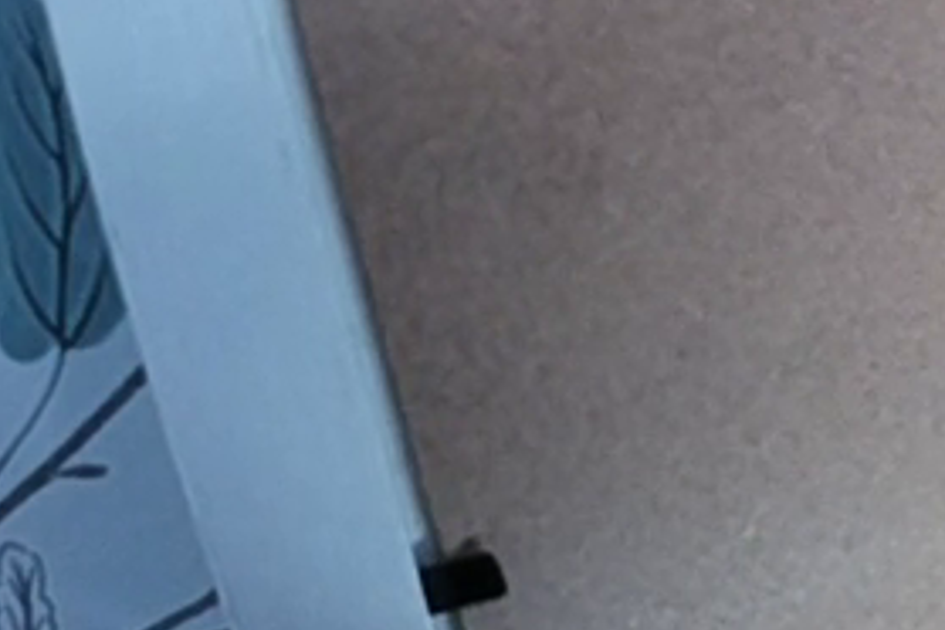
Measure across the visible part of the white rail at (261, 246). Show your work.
Real size: about 1.7 cm
Opposite edges: (123, 283), (342, 225)
Size in the image = sqrt((342 - 123)^2 + (283 - 225)^2) = 227 px
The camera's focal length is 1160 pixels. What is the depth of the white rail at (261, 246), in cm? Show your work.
Depth = focal length * real size / size in the image = 1160 * 1.7 / 227 = 8.7 cm
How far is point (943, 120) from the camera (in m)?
0.10
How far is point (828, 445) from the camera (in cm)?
10.0
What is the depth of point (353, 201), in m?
0.09
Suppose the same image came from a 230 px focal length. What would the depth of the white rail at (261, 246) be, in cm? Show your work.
Depth = focal length * real size / size in the image = 230 * 1.7 / 227 = 1.7 cm
